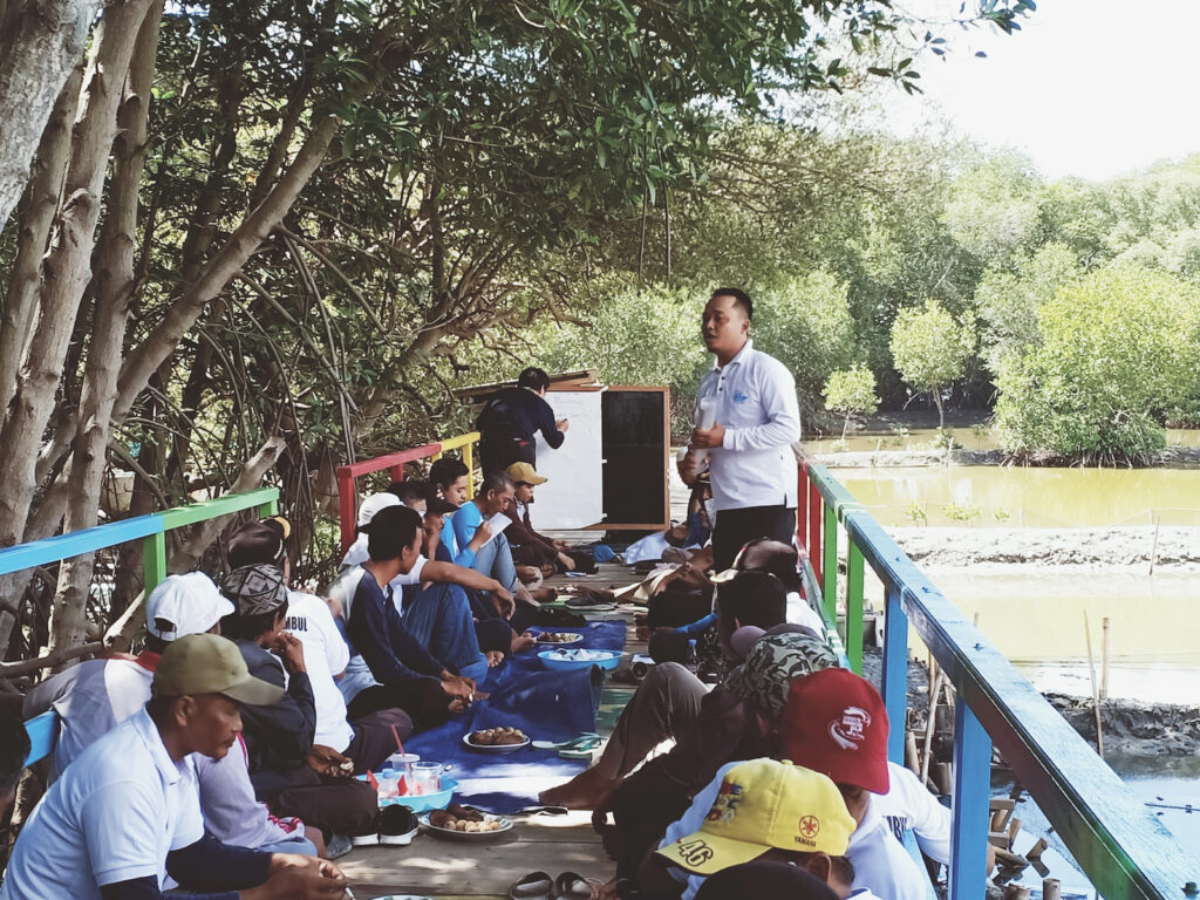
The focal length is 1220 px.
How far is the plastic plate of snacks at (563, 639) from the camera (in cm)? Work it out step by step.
Edge pixels: (536, 638), (583, 639)
True size ≈ 26.6 cm
Apparent size = √((583 − 536)² + (639 − 638)²) = 47 px
Distance from the camera = focal length × true size ÷ apparent size = 1220 × 26.6 ÷ 47 = 690.5 cm
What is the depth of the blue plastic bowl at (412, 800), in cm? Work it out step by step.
Edge pixels: (379, 806), (457, 782)
True size ≈ 27.4 cm
Apparent size = √((457 − 379)² + (806 − 782)²) = 82 px
Distance from the camera = focal length × true size ÷ apparent size = 1220 × 27.4 ÷ 82 = 407.7 cm
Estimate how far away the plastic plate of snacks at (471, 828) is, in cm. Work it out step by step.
Edge pixels: (419, 826), (513, 827)
True size ≈ 29.7 cm
Apparent size = √((513 − 419)² + (827 − 826)²) = 94 px
Distance from the camera = focal length × true size ÷ apparent size = 1220 × 29.7 ÷ 94 = 385.5 cm
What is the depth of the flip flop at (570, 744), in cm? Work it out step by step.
Edge pixels: (533, 747), (600, 738)
True size ≈ 27.0 cm
Apparent size = √((600 − 533)² + (747 − 738)²) = 68 px
Distance from the camera = focal length × true size ÷ apparent size = 1220 × 27.0 ÷ 68 = 484.4 cm
